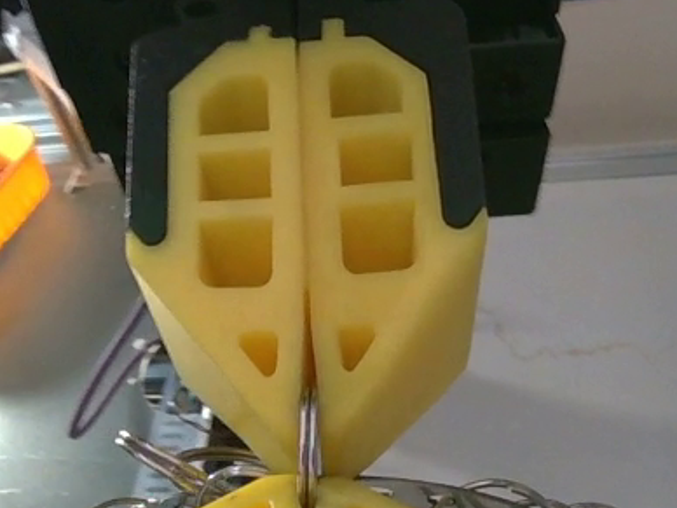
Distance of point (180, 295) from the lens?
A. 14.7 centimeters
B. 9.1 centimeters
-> B
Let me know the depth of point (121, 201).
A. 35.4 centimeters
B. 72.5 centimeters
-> B
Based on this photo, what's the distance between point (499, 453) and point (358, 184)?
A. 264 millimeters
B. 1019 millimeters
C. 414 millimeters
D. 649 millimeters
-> C
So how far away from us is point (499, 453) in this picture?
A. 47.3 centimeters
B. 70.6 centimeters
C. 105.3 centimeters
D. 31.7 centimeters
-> A
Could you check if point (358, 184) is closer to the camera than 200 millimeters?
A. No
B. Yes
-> B
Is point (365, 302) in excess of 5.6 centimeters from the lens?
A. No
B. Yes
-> B
